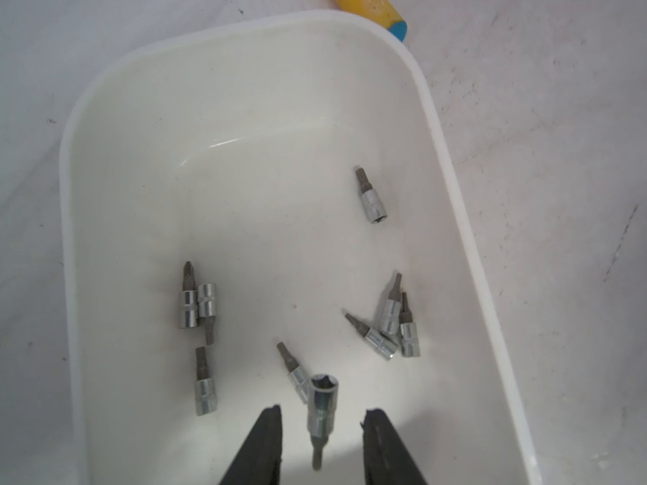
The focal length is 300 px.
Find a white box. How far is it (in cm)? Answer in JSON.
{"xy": [231, 89], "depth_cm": 16.4}
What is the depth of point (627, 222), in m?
0.188
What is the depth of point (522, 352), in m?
0.176
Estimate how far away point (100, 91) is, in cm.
13.6
